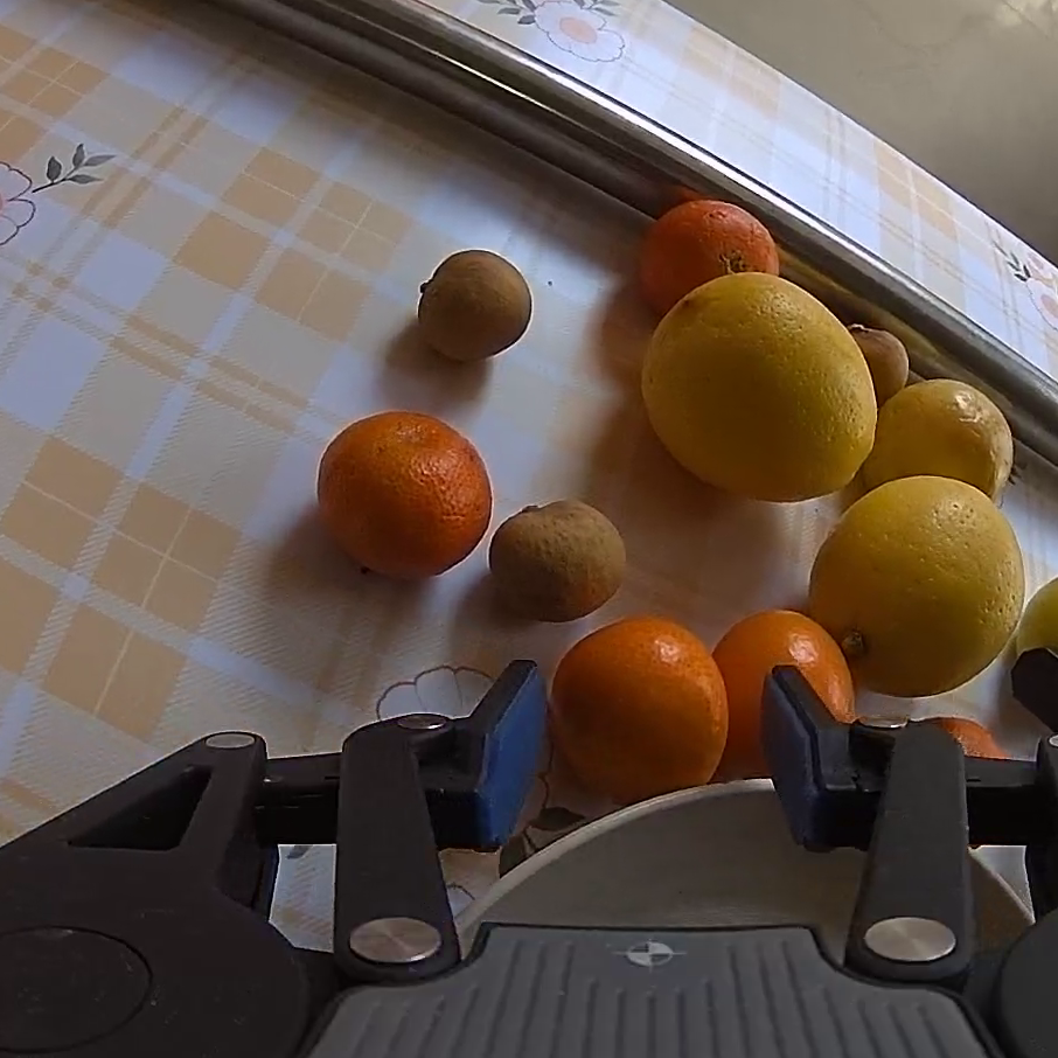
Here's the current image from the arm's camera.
**is the yellow lemon at <756, 380> thinner than 1 in across
A. No
B. Yes**
A

**How far is the yellow lemon at <756, 380> from me, looking through this camera?
A. 7.9 in
B. 14.8 in
C. 27.8 in**
A

**Depth to the long metal pole at <320, 6>, please.
A. 1.9 in
B. 8.7 in
C. 4.0 in
D. 0.9 in**
B

